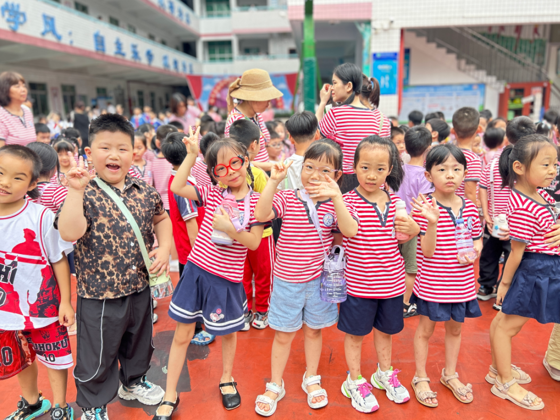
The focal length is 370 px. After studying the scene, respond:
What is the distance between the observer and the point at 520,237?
6.62 feet

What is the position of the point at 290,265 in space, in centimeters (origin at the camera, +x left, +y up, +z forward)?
(-6, -30, 200)

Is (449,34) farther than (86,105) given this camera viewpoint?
No

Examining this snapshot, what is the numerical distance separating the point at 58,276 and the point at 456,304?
2.15 metres

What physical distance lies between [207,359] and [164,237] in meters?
1.04

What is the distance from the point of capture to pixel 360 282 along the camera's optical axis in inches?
78.5

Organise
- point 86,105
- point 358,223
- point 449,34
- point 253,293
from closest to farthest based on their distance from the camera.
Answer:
point 358,223 → point 253,293 → point 449,34 → point 86,105

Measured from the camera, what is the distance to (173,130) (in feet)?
12.4

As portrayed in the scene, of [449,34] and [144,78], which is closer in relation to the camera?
[449,34]

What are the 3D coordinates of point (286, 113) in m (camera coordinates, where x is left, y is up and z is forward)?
(-0.26, 3.61, 13.83)

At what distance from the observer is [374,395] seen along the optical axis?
2195mm

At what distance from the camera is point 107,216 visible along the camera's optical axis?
1837 millimetres

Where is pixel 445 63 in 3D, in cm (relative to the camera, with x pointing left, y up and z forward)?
(-505, 449, 1127)

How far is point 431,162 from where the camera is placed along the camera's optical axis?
212 centimetres

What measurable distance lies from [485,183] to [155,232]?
2.94 metres

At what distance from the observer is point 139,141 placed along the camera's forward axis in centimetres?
398

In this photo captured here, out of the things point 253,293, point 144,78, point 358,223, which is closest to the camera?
point 358,223

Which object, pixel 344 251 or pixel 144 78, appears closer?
pixel 344 251

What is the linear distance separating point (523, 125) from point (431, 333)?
213cm

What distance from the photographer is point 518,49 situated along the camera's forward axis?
12.8 m

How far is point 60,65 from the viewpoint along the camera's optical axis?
12730mm

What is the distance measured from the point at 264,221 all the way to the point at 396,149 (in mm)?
985

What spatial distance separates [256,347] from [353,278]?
1.10 m
